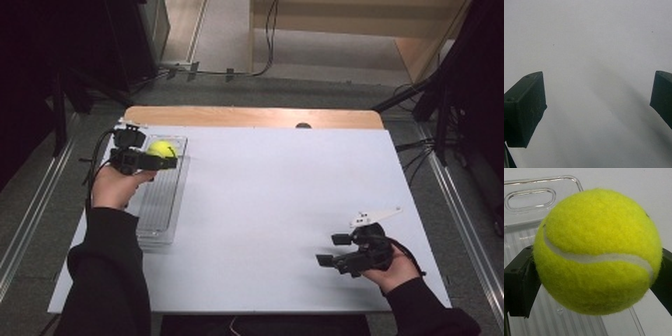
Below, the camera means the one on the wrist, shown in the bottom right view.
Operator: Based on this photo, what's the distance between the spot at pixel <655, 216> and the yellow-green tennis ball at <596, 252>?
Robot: 27.3 centimetres.
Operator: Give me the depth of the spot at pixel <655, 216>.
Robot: 28.4 centimetres.
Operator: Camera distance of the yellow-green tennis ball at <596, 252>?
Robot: 4.7 centimetres.
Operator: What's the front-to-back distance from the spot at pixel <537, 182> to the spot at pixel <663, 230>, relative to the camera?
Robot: 12.8 centimetres.
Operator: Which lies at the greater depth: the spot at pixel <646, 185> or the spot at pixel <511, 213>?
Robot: The spot at pixel <646, 185>.
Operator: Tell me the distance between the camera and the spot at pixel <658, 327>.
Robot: 21.4 centimetres.
